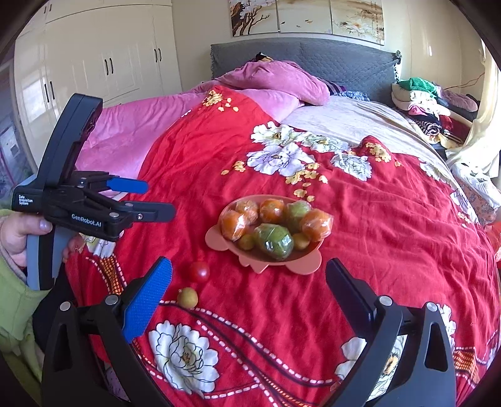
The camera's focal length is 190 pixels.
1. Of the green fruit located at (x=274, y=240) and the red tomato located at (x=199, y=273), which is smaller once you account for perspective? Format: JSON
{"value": "red tomato"}
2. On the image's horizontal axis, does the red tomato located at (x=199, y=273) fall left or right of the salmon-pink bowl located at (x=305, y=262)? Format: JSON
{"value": "left"}
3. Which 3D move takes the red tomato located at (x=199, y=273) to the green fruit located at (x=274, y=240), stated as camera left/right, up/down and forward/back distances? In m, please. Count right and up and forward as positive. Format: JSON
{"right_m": 0.092, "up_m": 0.042, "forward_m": 0.006}
